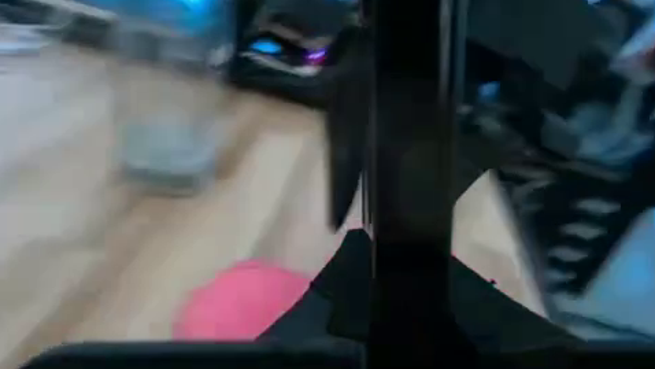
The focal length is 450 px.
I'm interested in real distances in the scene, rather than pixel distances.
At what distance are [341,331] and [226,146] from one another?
0.419 m

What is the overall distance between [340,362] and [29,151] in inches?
16.82

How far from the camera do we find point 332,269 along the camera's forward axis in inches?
3.27

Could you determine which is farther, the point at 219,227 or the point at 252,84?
the point at 252,84

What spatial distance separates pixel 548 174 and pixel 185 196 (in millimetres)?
471

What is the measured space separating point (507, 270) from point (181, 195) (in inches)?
11.25

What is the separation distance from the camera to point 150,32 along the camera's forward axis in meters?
0.318

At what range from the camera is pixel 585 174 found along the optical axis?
58.8 cm

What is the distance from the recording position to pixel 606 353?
34mm

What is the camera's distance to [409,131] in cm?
6.6

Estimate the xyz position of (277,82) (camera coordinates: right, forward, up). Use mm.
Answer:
(-67, 605, 138)

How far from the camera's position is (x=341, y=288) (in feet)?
0.244

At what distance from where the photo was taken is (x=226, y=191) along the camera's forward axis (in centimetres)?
39.2

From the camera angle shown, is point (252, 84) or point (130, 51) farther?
point (252, 84)

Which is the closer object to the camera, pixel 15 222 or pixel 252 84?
pixel 15 222

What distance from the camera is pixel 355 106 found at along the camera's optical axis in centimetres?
20.4

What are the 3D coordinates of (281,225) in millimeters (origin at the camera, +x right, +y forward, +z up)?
(-37, 367, -34)

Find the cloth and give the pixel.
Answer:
(237, 305)
